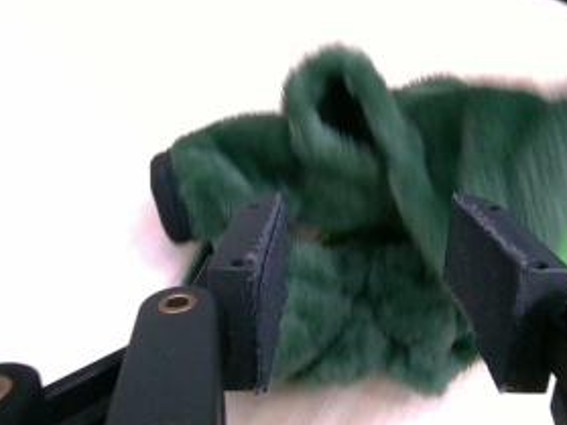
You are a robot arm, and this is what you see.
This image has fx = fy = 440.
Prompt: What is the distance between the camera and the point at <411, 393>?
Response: About 18.2cm.

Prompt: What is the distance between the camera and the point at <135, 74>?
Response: About 27.7cm.

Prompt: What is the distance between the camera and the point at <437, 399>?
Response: About 18.1cm.

